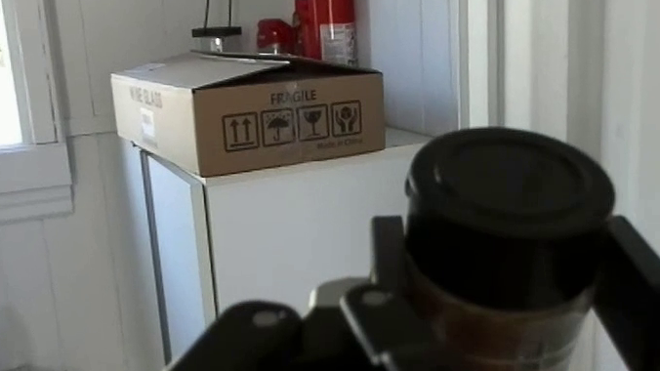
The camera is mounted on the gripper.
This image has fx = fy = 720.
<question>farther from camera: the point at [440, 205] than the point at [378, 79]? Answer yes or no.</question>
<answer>No.</answer>
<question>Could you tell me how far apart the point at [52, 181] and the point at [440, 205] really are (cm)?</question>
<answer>133.8 cm.</answer>
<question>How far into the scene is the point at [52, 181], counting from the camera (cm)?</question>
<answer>136.5 cm.</answer>
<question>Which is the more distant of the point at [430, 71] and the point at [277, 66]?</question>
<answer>The point at [430, 71].</answer>
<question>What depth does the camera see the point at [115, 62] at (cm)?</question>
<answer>137.0 cm.</answer>
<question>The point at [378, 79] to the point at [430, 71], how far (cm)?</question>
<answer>13.5 cm.</answer>
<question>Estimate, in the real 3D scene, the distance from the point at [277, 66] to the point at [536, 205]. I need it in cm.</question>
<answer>80.6 cm.</answer>
